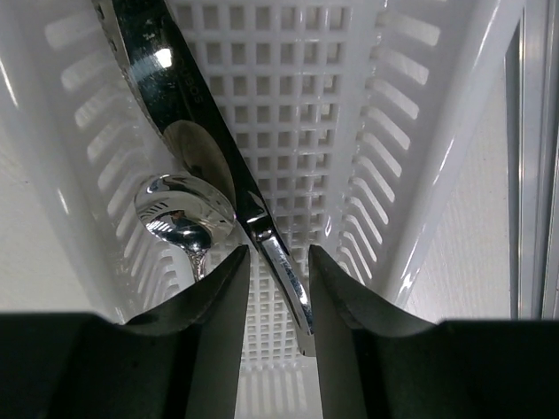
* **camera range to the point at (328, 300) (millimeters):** 88
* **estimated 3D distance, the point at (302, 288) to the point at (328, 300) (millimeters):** 69
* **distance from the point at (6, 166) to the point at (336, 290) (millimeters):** 121
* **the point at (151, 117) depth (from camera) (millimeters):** 103
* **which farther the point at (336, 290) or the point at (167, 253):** point at (167, 253)
